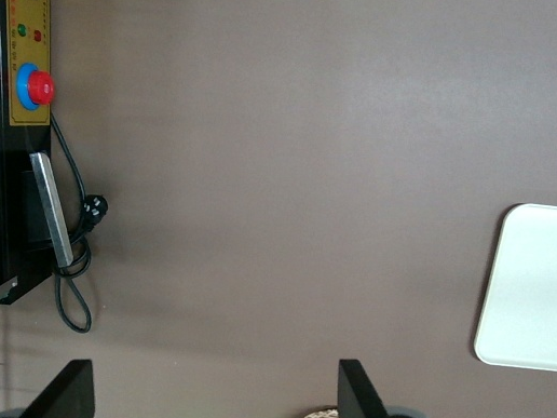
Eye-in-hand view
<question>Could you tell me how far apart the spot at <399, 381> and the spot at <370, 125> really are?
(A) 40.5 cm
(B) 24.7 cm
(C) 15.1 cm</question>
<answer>(A)</answer>
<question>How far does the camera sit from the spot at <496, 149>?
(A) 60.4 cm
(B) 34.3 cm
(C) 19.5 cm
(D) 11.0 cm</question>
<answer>(A)</answer>
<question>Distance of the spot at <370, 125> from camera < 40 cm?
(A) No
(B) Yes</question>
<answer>(A)</answer>
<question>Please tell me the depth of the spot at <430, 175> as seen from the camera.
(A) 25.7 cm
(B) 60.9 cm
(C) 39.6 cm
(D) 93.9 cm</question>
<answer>(B)</answer>
